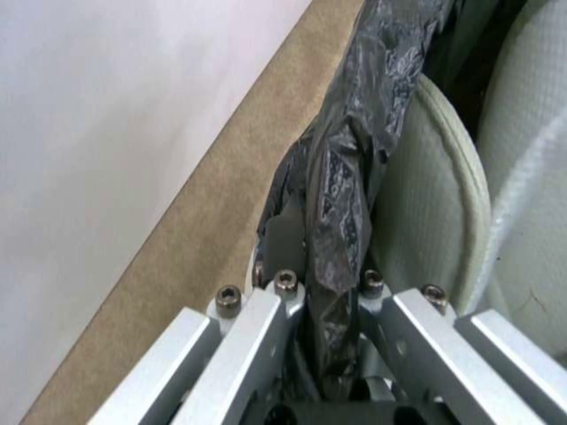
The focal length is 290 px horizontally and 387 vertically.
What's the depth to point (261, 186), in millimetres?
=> ~639 millimetres
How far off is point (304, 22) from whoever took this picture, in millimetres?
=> ~899 millimetres
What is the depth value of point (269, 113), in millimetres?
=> ~723 millimetres
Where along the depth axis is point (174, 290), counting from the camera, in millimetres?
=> ~517 millimetres
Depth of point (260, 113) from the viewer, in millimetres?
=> ~717 millimetres
